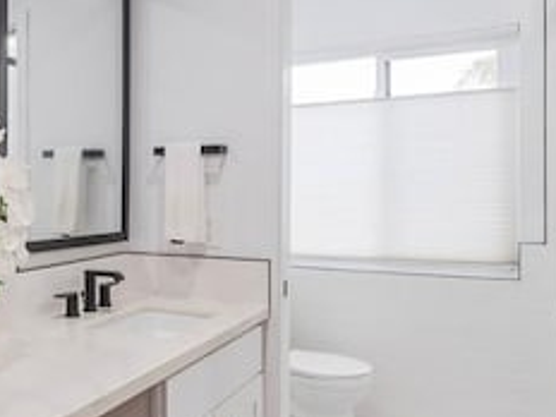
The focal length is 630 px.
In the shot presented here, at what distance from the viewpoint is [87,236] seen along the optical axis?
6.98ft

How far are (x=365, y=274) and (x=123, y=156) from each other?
1.60 meters

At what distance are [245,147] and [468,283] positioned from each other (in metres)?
1.55

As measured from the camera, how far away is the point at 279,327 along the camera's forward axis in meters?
2.25

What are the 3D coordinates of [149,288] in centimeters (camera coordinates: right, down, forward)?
(-50, 31, 235)

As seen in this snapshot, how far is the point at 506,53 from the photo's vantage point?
3369 mm

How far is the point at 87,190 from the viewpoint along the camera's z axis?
214cm

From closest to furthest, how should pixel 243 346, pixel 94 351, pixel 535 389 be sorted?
1. pixel 94 351
2. pixel 243 346
3. pixel 535 389

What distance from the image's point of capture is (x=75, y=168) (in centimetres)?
207

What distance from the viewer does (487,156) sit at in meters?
3.38

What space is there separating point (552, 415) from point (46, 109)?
2.62 m

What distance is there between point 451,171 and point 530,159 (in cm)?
34

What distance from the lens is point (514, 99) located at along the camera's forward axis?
334 cm

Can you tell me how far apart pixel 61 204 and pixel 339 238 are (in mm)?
1881

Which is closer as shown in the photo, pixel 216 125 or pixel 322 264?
pixel 216 125

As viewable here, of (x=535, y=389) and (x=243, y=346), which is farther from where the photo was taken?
(x=535, y=389)

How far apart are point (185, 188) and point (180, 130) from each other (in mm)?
232

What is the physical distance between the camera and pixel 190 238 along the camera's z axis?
7.34 ft

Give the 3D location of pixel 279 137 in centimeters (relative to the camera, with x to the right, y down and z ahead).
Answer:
(-2, -25, 222)

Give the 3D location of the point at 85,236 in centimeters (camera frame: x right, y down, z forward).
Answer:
(-69, 10, 212)

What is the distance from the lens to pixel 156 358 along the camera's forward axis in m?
1.50

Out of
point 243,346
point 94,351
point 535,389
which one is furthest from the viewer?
point 535,389
